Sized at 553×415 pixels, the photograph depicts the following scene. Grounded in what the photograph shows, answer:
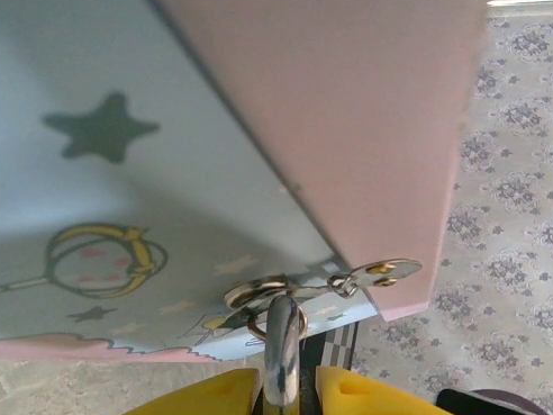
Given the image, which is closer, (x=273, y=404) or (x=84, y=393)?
(x=273, y=404)

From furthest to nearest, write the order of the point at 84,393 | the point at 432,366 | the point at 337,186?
1. the point at 432,366
2. the point at 84,393
3. the point at 337,186

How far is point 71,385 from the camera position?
6.83 inches

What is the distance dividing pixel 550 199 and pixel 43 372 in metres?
0.628

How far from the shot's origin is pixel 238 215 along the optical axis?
0.211ft

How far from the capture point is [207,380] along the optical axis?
0.082 metres

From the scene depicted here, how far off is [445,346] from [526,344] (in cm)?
9.6

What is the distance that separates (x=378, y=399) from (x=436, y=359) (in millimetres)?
558

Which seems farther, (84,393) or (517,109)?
(517,109)

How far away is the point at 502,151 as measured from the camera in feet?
2.051

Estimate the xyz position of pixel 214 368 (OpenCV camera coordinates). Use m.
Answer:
(-0.040, 0.104, 0.280)

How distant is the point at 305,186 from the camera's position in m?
0.062

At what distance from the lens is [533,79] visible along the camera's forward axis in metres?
0.644

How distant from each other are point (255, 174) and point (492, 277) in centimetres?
60.4

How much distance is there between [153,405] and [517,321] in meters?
0.597

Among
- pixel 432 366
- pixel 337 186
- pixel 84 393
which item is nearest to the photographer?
pixel 337 186

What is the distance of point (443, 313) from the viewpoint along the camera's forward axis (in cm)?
58.4

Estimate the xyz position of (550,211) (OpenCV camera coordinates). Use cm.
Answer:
(36.2, 0.6, 58.5)

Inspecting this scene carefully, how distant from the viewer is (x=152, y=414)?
0.227ft

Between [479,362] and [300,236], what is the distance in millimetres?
579

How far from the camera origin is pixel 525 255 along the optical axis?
0.578 metres

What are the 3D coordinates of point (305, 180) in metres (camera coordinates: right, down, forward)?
(0.004, -0.004, 0.061)

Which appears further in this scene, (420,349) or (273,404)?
(420,349)
